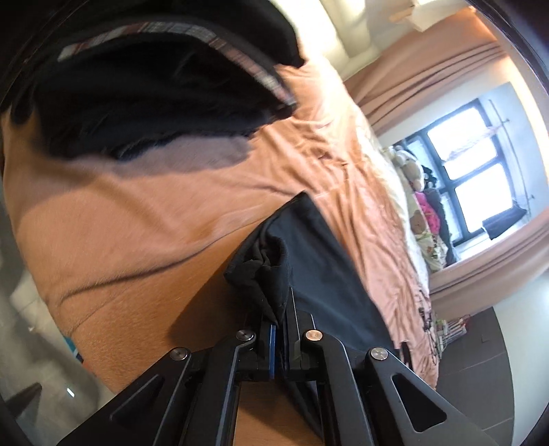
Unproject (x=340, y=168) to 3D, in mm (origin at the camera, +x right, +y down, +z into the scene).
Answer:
(178, -192, 536)

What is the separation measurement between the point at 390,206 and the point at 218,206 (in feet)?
2.979

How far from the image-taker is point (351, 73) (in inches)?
44.69

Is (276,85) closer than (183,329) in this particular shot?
No

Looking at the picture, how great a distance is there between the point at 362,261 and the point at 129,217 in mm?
418

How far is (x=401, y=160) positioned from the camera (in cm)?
133.8

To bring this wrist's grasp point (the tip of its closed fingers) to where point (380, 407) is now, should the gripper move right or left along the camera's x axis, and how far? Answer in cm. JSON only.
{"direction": "right", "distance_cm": 3.2}

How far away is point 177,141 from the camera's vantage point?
0.619 feet

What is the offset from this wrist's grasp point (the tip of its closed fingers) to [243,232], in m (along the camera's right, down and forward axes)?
(-0.031, -0.041, 0.078)

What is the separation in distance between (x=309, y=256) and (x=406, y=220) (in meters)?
0.949

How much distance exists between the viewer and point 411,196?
1.422 m

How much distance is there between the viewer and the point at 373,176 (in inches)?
33.66

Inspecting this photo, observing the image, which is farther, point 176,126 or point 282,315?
point 176,126

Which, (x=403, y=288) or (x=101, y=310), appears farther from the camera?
(x=403, y=288)

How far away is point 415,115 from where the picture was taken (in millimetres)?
1124

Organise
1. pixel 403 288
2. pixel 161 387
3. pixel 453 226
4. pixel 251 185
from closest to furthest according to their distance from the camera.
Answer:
pixel 161 387 → pixel 251 185 → pixel 403 288 → pixel 453 226

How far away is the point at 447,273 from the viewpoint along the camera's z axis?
1.348 metres

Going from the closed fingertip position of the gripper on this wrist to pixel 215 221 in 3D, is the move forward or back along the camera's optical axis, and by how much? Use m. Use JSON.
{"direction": "forward", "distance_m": 0.056}

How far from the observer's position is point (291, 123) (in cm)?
41.0

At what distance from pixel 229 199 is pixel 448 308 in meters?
2.133

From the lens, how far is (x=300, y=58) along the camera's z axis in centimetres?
17.3

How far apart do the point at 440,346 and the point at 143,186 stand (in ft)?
7.288

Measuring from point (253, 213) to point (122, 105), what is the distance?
171 mm

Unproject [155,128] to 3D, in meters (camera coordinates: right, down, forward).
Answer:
(-0.097, -0.090, 0.135)

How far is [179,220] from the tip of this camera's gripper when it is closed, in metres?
0.095

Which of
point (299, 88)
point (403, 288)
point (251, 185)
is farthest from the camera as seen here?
point (403, 288)

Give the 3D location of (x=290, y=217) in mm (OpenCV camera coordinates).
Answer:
(19, -27, 267)
